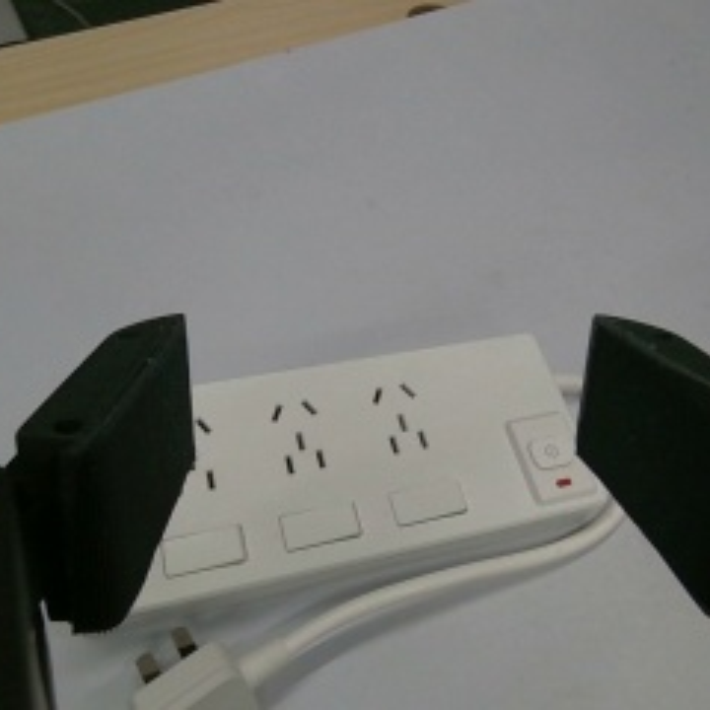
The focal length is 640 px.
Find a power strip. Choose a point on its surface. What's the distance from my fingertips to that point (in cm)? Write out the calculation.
Where the fingertips would meet: pixel (403, 366), depth ≈ 11.2 cm
Power strip: pixel (386, 468), depth ≈ 26.1 cm
Ahead = object depth - fingertip depth = 26.1 - 11.2 = 14.9 cm
Right of the fingertips ≈ 0.6 cm
Down from the fingertips ≈ 4.4 cm
Straight-line distance = √(ahead² + right² + down²) = √(14.9² + 0.6² + 4.4²) = 15.5 cm
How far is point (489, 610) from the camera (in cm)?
26.1
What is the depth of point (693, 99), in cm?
46.1
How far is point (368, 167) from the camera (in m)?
0.38
